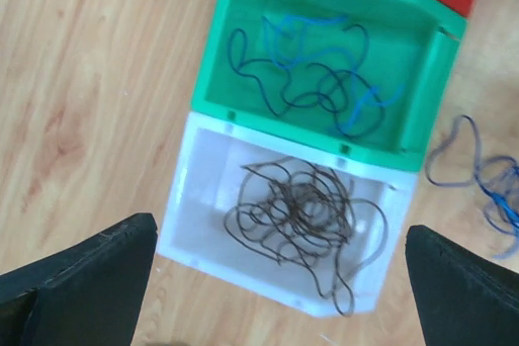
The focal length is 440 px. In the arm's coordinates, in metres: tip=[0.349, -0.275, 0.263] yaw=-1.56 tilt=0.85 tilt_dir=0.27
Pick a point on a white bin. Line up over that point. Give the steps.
White bin: at (239, 262)
Going straight down, the gripper lands at: (359, 181)
Error right in the image ≈ -0.089 m
Error up in the image ≈ -0.067 m
Image right, in the arm's axes = (cos(yaw), sin(yaw)) = (cos(-1.56), sin(-1.56)) = (0.011, -1.000)
Image up, in the arm's axes = (-sin(yaw), cos(yaw)) = (1.000, 0.011)
Move = error right × image right + error up × image up = -0.089 × (0.011, -1.000) + (-0.067) × (1.000, 0.011) = (-0.068, 0.088) m
New position = tip + move = (0.349, -0.275) + (-0.068, 0.088) = (0.281, -0.187) m
Distance to move = √((-0.068)² + 0.088²) = 0.111 m
Lined up already (within 0.02 m)? 0.111 ≥ 0.02, so no
